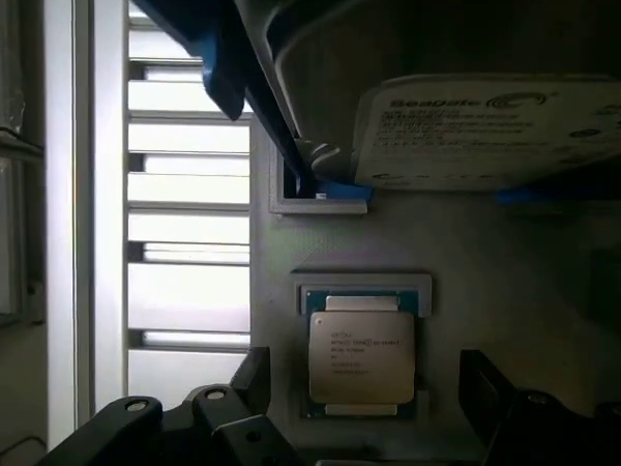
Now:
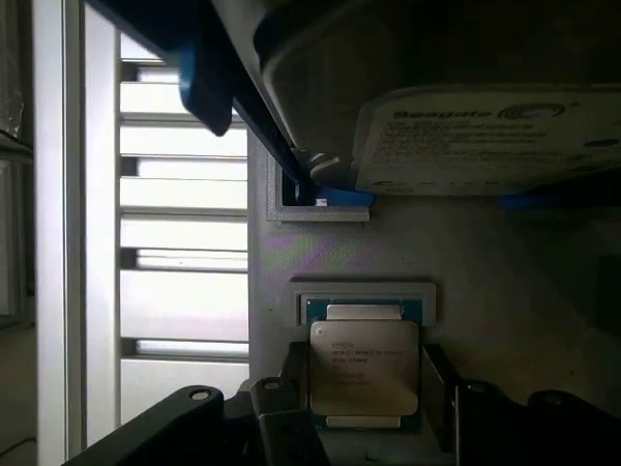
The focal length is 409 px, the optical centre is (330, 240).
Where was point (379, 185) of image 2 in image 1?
[378, 180]
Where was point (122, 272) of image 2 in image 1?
[130, 266]
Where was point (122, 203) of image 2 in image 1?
[130, 198]
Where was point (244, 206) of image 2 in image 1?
[248, 200]
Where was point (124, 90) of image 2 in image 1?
[132, 88]
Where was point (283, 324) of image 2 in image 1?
[283, 315]
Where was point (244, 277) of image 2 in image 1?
[247, 269]
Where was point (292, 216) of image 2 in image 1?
[292, 209]
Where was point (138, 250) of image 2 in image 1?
[145, 243]
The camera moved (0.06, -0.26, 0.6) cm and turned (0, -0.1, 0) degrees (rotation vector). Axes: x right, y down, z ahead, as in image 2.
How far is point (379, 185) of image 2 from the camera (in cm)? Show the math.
Match in image 1: (378, 180)
Lens distortion: small
Without the rotation = (378, 180) rotated by (0, 0.1, 0) degrees = (379, 180)
Shift in y = 180 − 185 = -5 px, too small to triangulate
Depth ≈ 12.7 cm
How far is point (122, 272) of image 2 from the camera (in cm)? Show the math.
Match in image 1: (130, 266)
Lens distortion: small
Without the rotation = (130, 266) rotated by (0, 0.1, 0) degrees = (131, 266)
Shift in x = 131 − 122 = 9 px, too small to triangulate
Depth ≈ 17.8 cm
